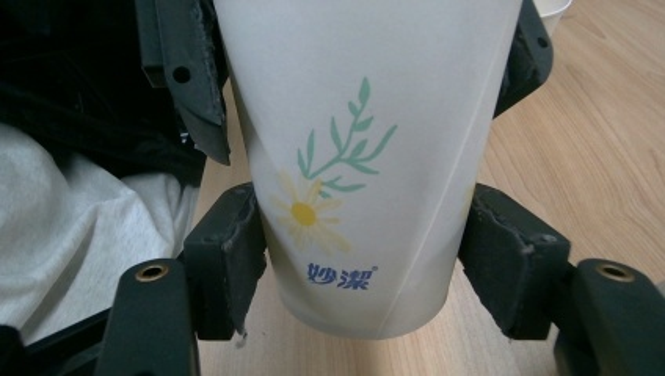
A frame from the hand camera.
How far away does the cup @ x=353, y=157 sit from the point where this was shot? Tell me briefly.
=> Around 6.4 centimeters.
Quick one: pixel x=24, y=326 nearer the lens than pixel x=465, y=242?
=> No.
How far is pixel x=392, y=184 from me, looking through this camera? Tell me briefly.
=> About 6.7 centimeters.
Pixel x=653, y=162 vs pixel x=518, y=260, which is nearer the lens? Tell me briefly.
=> Going with pixel x=518, y=260.
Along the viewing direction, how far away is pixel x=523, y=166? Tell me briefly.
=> About 25.6 centimeters.
